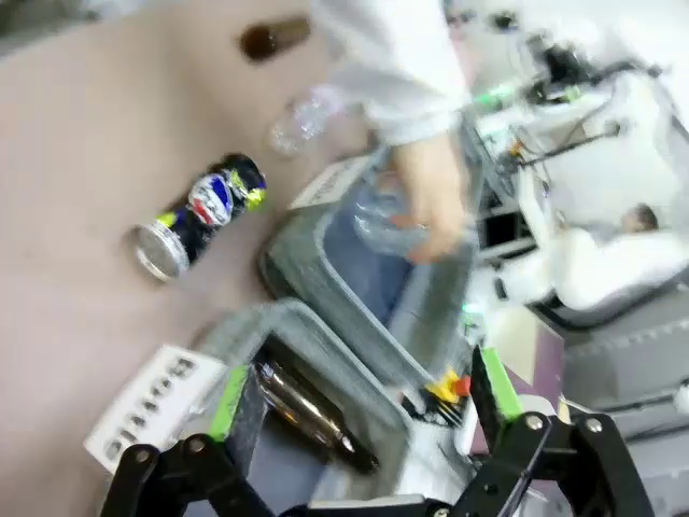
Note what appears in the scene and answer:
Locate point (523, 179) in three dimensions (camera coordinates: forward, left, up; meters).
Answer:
(2.137, -1.072, 0.511)

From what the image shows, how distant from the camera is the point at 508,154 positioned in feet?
6.530

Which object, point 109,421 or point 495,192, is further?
point 495,192

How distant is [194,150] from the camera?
1.183 ft

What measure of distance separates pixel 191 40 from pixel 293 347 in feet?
1.208

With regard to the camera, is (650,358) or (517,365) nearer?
(517,365)

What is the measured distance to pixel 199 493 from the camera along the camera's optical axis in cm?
8.9

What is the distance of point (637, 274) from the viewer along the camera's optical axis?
66.7cm

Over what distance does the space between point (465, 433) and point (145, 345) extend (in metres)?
0.764

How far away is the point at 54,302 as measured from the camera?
22.9 cm

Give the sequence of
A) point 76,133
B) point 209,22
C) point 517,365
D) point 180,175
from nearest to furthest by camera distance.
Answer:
point 76,133 < point 180,175 < point 209,22 < point 517,365

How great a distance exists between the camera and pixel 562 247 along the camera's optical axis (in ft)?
2.568

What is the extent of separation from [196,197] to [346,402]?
246mm

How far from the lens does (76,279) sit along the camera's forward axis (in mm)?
247

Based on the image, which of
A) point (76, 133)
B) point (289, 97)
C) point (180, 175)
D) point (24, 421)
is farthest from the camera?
point (289, 97)

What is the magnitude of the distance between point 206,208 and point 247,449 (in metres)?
0.235

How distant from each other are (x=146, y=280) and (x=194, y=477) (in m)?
0.247

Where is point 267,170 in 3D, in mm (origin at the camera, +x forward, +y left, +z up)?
(432, 88, 107)

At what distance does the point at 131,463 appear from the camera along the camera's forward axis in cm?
8.3

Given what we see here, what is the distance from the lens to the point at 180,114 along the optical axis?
1.167ft

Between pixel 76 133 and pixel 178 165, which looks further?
pixel 178 165

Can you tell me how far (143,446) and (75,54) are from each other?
368 mm

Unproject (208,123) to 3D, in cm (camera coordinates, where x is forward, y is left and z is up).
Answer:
(38.2, 14.6, 15.1)
